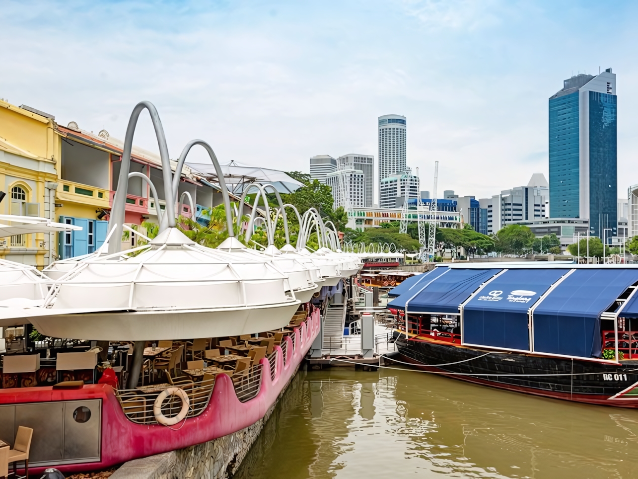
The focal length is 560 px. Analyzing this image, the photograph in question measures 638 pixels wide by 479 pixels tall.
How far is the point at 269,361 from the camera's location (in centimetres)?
1576

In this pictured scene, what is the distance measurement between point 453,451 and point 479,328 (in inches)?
320

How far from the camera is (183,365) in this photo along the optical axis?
1535 centimetres

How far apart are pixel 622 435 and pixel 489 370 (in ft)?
20.8

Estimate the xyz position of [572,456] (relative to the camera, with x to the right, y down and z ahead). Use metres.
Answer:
(7.86, 6.71, 17.28)

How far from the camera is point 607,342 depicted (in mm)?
21939

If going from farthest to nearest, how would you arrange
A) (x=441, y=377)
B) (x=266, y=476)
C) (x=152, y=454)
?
(x=441, y=377) > (x=266, y=476) > (x=152, y=454)

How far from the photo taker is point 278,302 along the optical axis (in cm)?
1145

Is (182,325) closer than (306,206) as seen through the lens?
Yes

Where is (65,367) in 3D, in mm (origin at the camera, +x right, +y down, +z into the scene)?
(-4883, 2466, 10800)

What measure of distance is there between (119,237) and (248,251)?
15.1 feet

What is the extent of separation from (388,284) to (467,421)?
51.5 m

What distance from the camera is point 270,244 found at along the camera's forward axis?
71.0 ft

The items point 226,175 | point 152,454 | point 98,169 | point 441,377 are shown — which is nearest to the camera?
point 152,454

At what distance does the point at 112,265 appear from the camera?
10.8m

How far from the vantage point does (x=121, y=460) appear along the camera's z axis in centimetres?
983

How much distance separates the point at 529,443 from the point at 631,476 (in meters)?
3.15

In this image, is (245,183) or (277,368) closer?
(277,368)

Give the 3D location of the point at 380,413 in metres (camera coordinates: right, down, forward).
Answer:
(2.39, 6.79, 21.85)

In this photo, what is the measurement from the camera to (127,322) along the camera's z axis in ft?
32.7

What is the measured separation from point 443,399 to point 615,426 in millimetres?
6455

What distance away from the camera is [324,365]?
28.6 meters

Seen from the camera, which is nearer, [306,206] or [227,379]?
[227,379]
